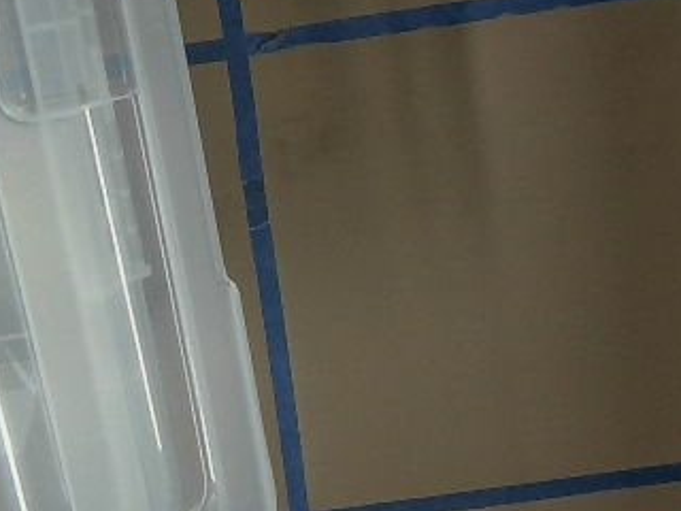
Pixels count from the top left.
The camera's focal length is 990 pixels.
[request] How far away from the viewer does the spot at (575, 111) sit? Roughly is fine.
[reply] 465 millimetres
[request] Give the depth of the spot at (677, 5) relative to the camera. Roughly is fine.
[reply] 456 millimetres
[request] From this vantage point, how far off is the spot at (556, 350)? Roughly is fine.
[reply] 495 millimetres
[request] what depth is the spot at (211, 30) at
Roughly is fine.
[reply] 437 millimetres
[request] Please report the distance between the lens and the spot at (565, 192). Roughly is fine.
[reply] 475 millimetres
[request] depth from camera for the spot at (286, 228)
Roughly is fine.
[reply] 465 millimetres
